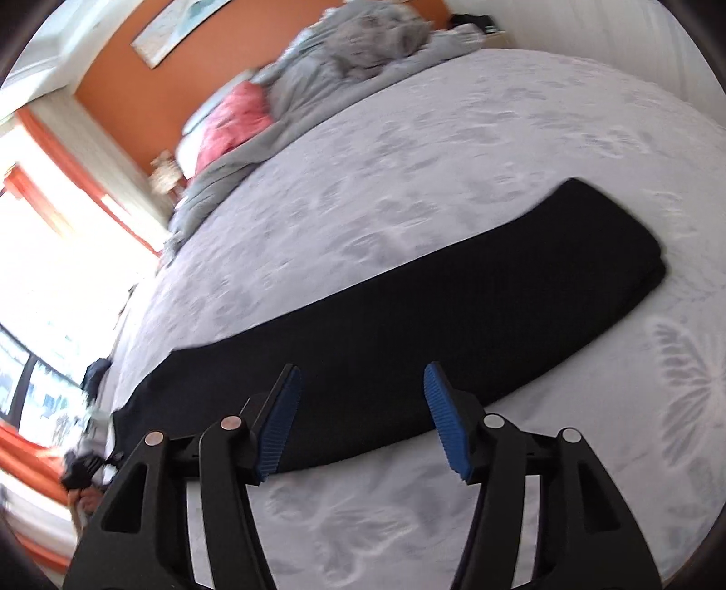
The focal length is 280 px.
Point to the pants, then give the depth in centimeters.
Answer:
(409, 327), 22.3 centimeters

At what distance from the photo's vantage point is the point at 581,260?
169 mm

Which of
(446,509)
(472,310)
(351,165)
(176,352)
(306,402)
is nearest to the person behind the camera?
(446,509)

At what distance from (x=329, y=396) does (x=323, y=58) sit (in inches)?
56.72

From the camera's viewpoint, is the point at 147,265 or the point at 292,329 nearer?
the point at 292,329

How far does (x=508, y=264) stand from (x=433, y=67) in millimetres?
1026

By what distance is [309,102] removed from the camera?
1024 millimetres

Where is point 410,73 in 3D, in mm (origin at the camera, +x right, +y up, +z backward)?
(193, 850, -816)

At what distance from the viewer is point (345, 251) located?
34.2 cm

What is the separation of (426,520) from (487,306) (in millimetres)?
162

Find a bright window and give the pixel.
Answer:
(55, 254)

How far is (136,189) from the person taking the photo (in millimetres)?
1650

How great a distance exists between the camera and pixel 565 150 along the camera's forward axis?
0.245 m

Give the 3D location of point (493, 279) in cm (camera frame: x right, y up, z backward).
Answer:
(10.7, 1.2, -20.7)

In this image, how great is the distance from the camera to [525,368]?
159mm

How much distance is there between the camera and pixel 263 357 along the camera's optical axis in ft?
0.953

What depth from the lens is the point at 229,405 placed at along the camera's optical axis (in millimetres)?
277

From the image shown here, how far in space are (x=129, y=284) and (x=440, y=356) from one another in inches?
88.48

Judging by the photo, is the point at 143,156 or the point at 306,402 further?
the point at 143,156
